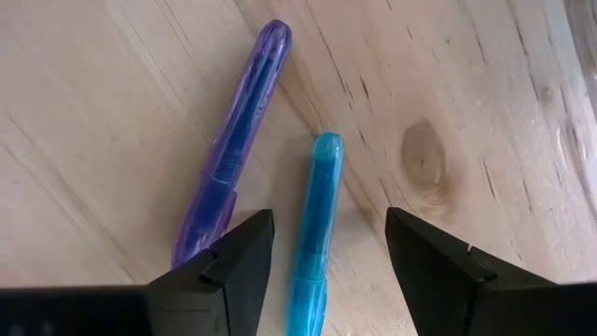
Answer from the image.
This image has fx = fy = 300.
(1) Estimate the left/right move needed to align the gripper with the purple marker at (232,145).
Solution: Left by 3.4 centimeters
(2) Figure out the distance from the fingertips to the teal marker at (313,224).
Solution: 0.8 centimeters
